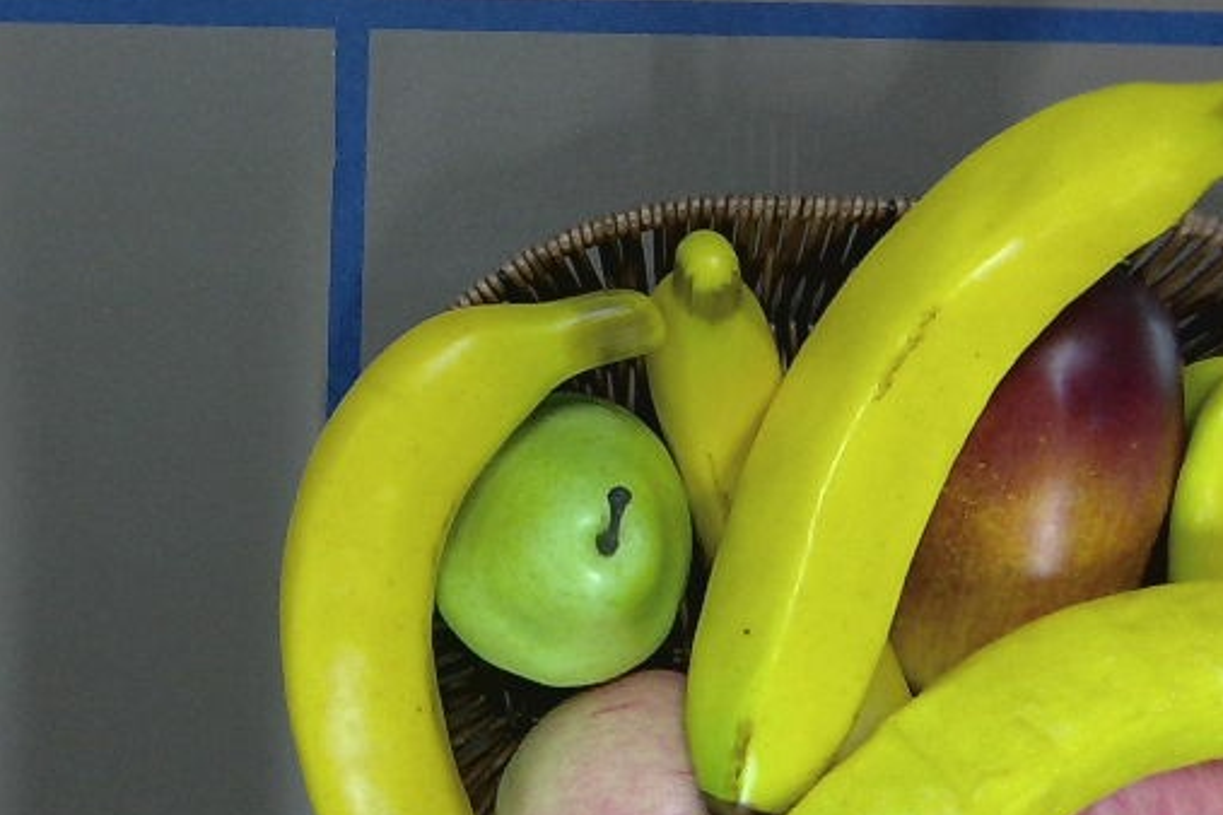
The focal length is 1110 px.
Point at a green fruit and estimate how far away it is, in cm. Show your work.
Pixel: (565, 565)
Opposite edges: (528, 676), (618, 406)
Apparent size = sqrt((618 - 528)**2 + (676 - 406)**2) = 285 px
Physical size ~ 7.3 cm
Depth = focal length * physical size / apparent size = 1110 * 7.3 / 285 = 28.4 cm
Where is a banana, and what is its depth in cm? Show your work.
Pixel: (886, 387)
Opposite edges: (691, 736), (1132, 86)
Apparent size = sqrt((1132 - 691)**2 + (736 - 86)**2) = 785 px
Physical size ~ 17.8 cm
Depth = focal length * physical size / apparent size = 1110 * 17.8 / 785 = 25.2 cm
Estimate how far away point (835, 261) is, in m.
0.30
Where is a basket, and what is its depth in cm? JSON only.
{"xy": [794, 242], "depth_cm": 29.9}
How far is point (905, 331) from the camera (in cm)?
26.0
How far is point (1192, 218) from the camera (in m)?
0.28
